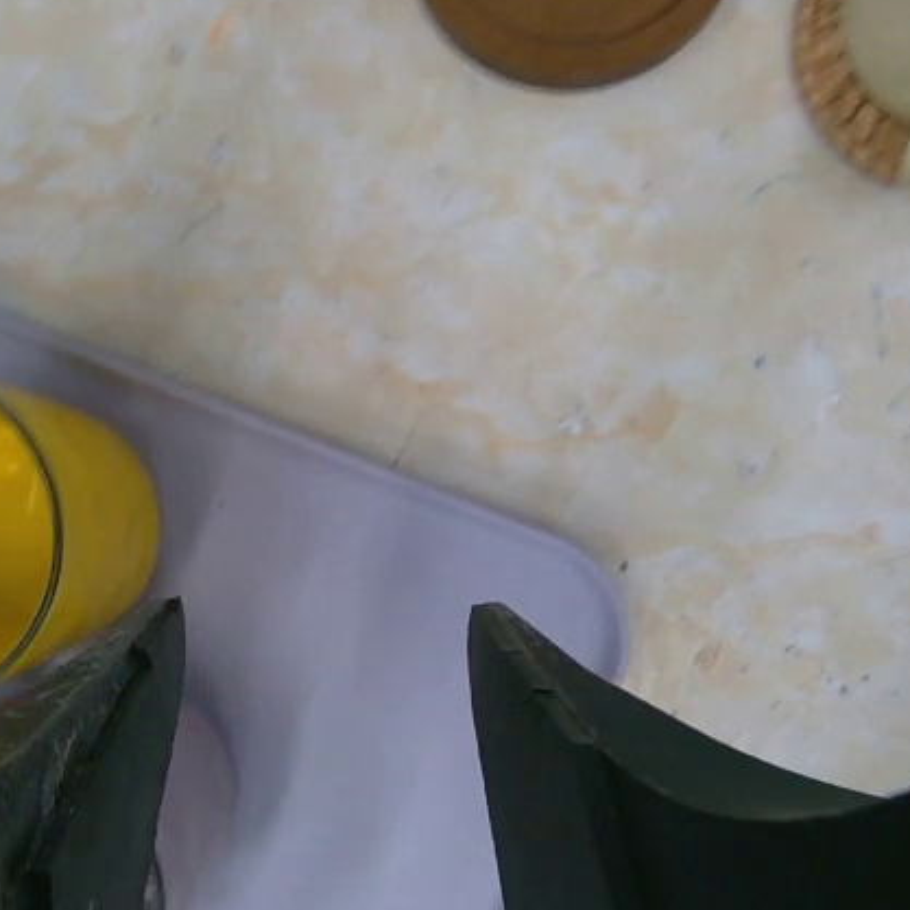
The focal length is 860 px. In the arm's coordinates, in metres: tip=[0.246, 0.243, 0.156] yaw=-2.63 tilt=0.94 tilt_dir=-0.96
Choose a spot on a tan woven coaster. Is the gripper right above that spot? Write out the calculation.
Tan woven coaster: at (860, 129)
Spot straight below the gripper: (387, 581)
Error right in the picture ~ 0.152 m
Error up in the picture ~ 0.144 m
Picture right, in the arm's axes = (cos(yaw), sin(yaw)) = (cos(-2.63), sin(-2.63)) = (-0.872, -0.490)
Picture up, in the arm's axes = (-sin(yaw), cos(yaw)) = (0.490, -0.872)
Move = error right * picture right + error up * picture up = 0.152 * (-0.872, -0.490) + 0.144 * (0.490, -0.872) = (-0.062, -0.200) m
Target = tip + move = (0.246, 0.243) + (-0.062, -0.200) = (0.184, 0.043) m
Length of the move = sqrt((-0.062)**2 + (-0.200)**2) = 0.209 m
Lined up (within 0.02 m)? 0.209 >= 0.02, so no
